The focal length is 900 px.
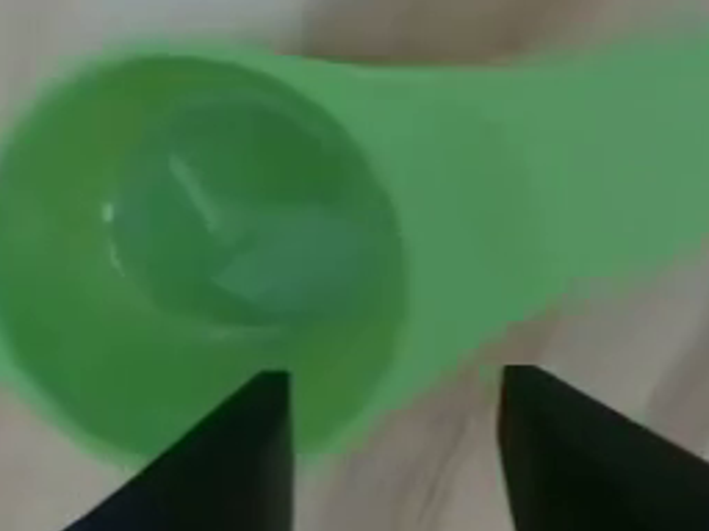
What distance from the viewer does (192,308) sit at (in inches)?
6.73

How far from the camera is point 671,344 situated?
0.173m

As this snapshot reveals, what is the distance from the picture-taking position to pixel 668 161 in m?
0.157

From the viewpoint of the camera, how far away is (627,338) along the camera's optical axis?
17.3 centimetres

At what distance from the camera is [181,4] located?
6.31 inches

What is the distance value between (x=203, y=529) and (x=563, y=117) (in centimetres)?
10.7

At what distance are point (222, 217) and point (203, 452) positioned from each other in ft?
0.298

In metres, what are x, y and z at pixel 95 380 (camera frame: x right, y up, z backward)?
(-0.045, -0.020, -0.155)

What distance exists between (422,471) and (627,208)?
0.069 meters

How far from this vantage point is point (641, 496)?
0.238 ft

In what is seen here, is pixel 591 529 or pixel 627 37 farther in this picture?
pixel 627 37

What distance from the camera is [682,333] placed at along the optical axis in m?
0.172

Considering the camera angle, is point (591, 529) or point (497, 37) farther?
point (497, 37)

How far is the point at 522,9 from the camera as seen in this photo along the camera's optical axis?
0.156m

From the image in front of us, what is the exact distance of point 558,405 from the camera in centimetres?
9.4

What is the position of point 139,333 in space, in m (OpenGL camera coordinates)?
(-0.040, -0.013, -0.166)

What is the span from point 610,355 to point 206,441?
11.1 centimetres

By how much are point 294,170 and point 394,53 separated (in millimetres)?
27

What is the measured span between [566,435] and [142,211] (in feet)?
0.342

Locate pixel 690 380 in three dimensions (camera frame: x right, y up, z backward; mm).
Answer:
(64, -22, -175)
